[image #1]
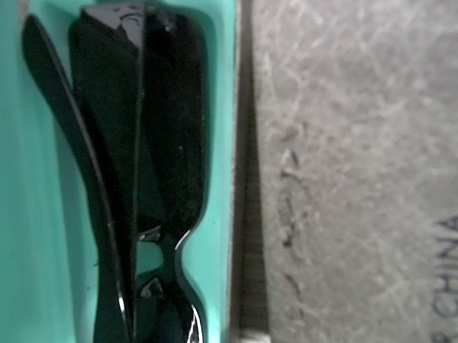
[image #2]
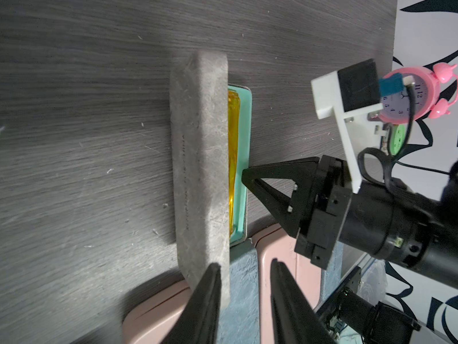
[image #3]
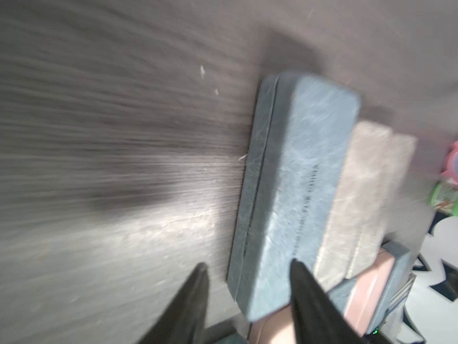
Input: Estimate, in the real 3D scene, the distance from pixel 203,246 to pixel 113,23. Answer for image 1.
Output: 69mm
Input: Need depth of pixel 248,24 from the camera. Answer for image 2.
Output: 207mm
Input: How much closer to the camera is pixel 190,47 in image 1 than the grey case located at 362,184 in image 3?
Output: 66mm
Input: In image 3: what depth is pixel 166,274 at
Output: 131mm
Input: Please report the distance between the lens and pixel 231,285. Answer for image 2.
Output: 204mm
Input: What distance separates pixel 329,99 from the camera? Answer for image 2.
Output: 140mm
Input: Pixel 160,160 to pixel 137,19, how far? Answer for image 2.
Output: 104mm
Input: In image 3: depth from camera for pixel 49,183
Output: 89mm
